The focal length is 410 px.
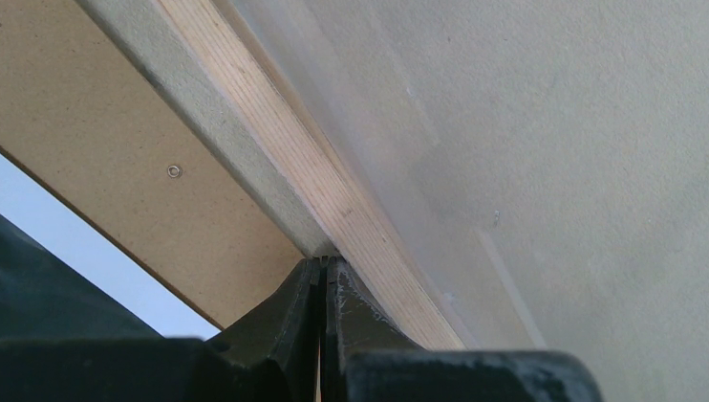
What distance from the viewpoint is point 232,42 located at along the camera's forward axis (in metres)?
0.12

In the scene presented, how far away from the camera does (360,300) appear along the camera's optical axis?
10.1 cm

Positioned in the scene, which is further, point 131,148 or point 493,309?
point 493,309

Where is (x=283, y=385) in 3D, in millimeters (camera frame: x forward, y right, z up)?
(62, -11, -28)

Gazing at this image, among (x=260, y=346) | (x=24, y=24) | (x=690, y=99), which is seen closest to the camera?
(x=260, y=346)

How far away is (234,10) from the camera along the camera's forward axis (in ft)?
0.44

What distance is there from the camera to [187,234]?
0.472ft

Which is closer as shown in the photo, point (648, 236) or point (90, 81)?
point (90, 81)

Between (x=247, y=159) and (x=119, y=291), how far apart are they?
0.216 feet

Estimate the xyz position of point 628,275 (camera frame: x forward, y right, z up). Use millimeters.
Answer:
(171, 113, -31)

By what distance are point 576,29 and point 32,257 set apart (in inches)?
8.25

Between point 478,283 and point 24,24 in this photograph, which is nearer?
point 24,24

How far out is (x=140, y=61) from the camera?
13.4 cm

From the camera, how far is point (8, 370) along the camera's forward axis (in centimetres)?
3.3

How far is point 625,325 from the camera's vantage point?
0.574 feet

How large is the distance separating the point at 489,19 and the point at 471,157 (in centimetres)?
4.9

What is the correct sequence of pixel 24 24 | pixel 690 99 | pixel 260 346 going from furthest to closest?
pixel 690 99, pixel 24 24, pixel 260 346

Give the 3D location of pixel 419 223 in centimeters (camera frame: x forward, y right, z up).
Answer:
(15.7, 2.5, -0.8)

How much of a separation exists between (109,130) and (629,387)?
0.762 feet

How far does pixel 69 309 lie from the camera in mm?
144

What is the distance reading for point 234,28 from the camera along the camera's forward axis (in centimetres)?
12.3

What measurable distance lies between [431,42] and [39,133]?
13.6 cm

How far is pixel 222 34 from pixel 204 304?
0.307 feet
